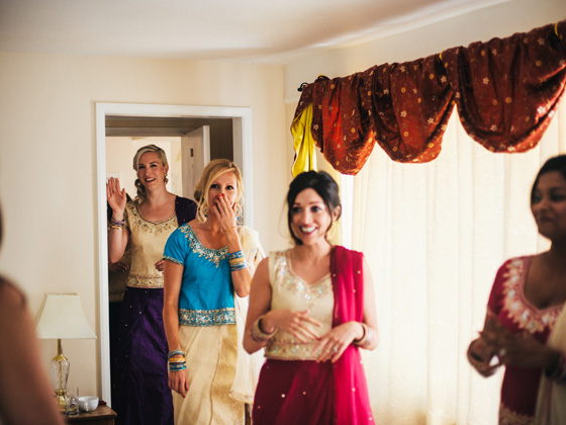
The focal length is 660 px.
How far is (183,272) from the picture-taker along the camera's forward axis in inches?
79.2

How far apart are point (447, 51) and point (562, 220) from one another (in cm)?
131

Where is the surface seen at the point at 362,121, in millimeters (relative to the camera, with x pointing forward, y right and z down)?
(2696, 323, -368)

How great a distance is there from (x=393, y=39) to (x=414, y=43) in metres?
0.13

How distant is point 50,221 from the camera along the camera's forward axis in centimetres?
299

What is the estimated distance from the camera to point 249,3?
2336mm

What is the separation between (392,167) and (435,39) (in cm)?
55

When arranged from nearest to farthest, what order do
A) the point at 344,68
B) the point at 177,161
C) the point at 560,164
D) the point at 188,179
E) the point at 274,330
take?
the point at 560,164 < the point at 274,330 < the point at 344,68 < the point at 188,179 < the point at 177,161

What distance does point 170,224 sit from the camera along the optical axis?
3.11m

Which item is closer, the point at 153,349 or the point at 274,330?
the point at 274,330

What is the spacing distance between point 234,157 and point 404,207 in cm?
103

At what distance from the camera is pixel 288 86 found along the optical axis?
3379 millimetres

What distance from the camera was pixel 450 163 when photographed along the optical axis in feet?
8.30

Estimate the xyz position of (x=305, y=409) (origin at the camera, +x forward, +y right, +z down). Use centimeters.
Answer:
(150, 5, 45)

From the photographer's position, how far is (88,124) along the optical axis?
3064mm

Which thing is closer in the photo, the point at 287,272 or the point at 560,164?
the point at 560,164

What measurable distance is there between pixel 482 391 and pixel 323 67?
161 cm

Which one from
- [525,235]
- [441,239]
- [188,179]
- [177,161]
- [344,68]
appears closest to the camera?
[525,235]

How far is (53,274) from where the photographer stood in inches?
118

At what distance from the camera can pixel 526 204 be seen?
214cm

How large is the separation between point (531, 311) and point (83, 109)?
240 centimetres

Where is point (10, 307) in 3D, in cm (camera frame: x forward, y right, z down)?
(86, -35, 12)

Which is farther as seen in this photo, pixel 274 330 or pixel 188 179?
pixel 188 179
